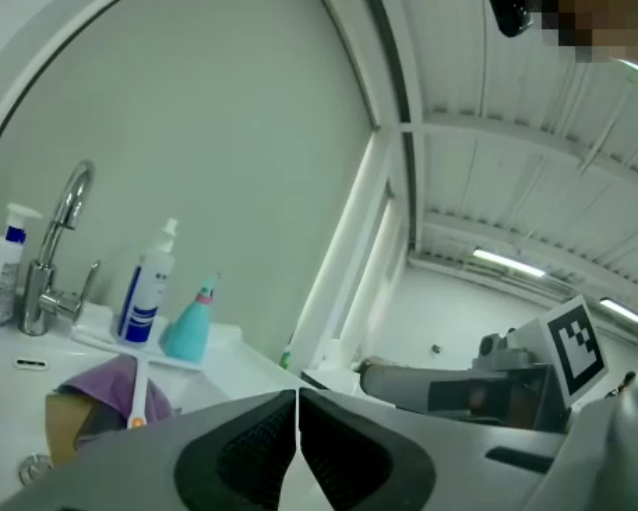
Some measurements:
less depth (the spot at [200, 293] vs the spot at [381, 219])	spot at [200, 293]
camera-to-spot at [390, 334] distance (millimetres)	3869
the spot at [309, 155] depth (millimetres)	1064
